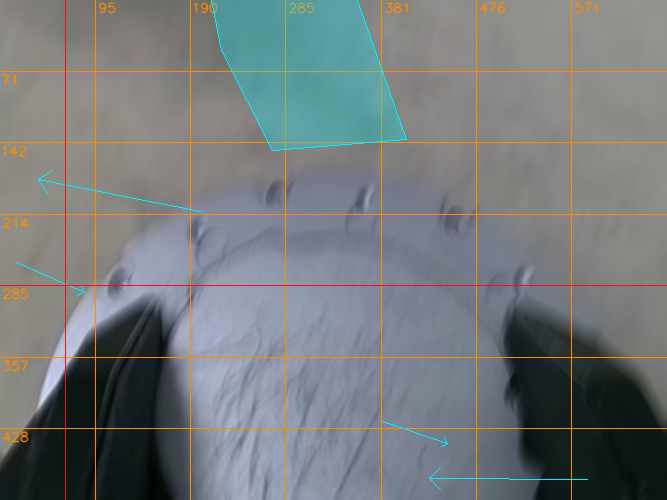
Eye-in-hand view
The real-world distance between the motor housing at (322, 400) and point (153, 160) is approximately 3 inches.
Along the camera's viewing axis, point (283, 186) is 5 inches out.
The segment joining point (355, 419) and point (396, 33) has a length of 4 inches.
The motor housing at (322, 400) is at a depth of 4 inches.
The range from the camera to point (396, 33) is 7 inches.
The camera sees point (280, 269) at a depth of 4 inches.
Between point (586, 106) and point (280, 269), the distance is 4 inches.
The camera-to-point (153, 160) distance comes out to 6 inches.
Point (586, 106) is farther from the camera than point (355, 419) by 3 inches.
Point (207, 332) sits 4 inches from the camera.
